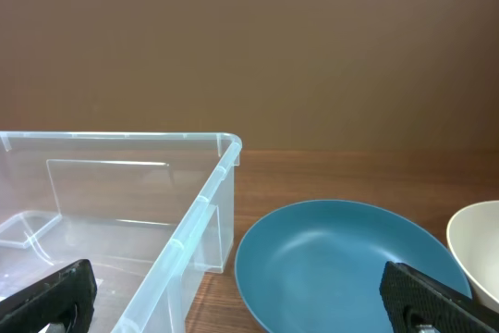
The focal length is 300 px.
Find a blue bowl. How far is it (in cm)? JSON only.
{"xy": [317, 249], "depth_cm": 35.7}
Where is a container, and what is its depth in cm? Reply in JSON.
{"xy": [115, 199], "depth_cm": 41.8}
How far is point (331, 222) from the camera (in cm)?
36.9
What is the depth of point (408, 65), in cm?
52.6
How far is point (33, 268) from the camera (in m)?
0.36
